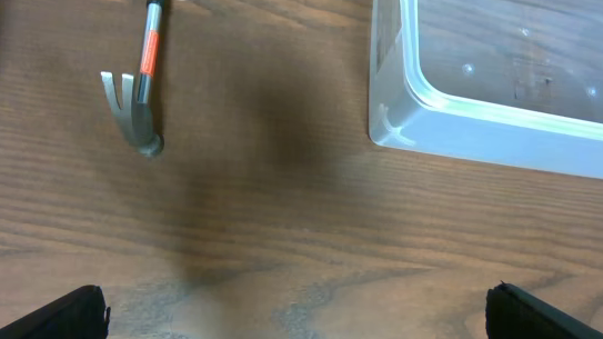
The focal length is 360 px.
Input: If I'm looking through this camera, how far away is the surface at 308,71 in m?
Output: 0.279 m
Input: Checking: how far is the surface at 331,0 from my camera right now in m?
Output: 0.300 m
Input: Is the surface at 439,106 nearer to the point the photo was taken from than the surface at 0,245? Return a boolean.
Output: true
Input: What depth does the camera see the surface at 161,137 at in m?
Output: 0.249 m
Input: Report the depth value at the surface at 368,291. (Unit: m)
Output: 0.242 m
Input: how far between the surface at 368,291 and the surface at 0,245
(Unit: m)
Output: 0.230 m
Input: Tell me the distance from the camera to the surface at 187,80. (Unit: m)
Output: 0.263 m
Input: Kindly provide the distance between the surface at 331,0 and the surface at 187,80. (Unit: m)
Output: 0.137 m
